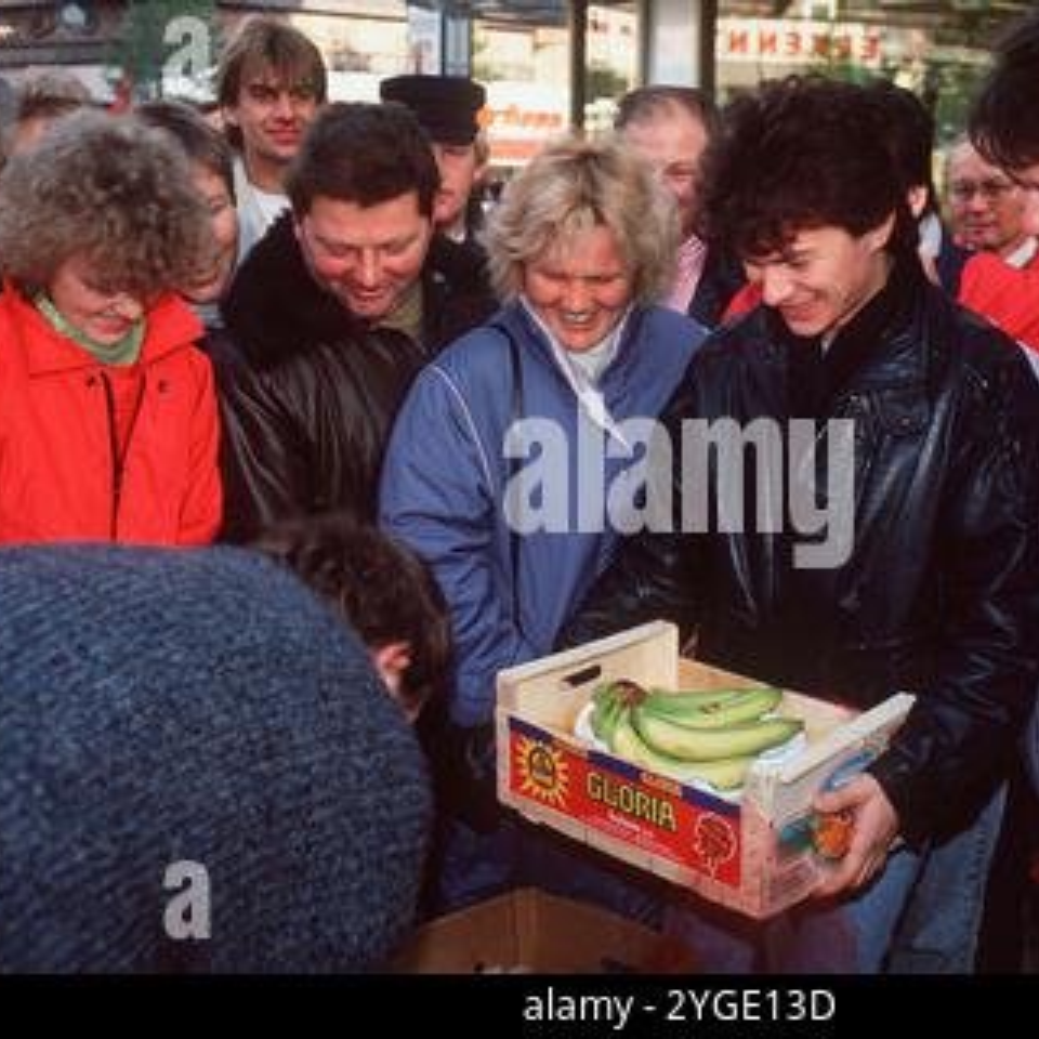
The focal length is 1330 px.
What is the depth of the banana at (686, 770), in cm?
193.9
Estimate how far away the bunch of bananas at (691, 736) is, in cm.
199.7
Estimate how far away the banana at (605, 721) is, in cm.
205.1
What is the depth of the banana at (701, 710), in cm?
205.7
